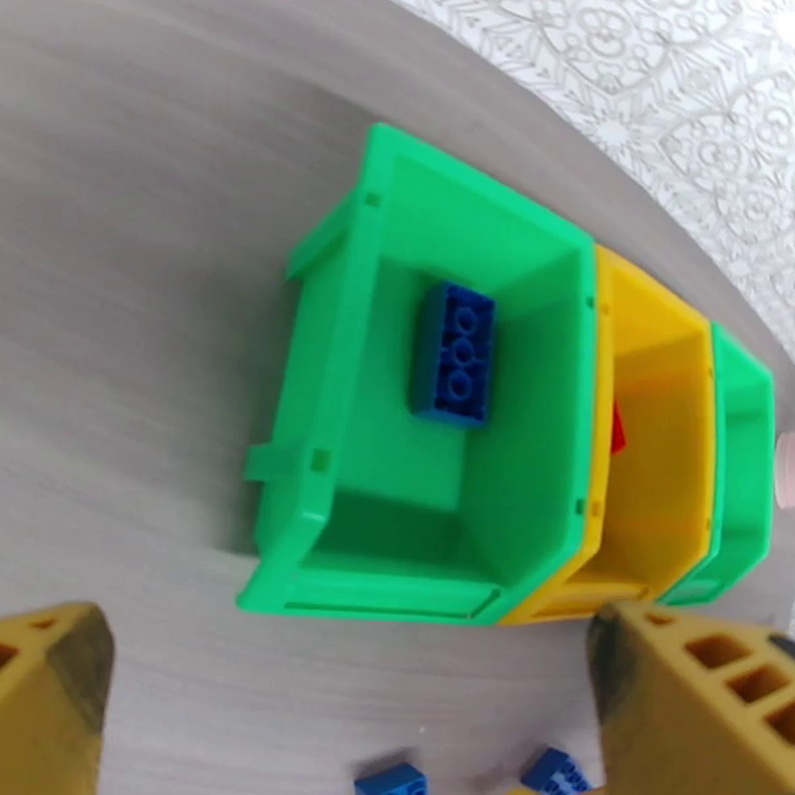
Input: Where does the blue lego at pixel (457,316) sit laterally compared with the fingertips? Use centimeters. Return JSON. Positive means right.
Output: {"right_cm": 5.6}
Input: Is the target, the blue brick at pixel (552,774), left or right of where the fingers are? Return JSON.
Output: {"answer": "right"}
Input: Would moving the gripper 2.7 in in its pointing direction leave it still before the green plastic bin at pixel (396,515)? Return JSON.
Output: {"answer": true}
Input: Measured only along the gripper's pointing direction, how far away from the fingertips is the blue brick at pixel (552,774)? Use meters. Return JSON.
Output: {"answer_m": 0.049}
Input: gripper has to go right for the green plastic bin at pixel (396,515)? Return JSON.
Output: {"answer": true}
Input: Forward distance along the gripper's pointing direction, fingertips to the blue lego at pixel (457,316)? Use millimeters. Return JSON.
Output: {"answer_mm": 182}
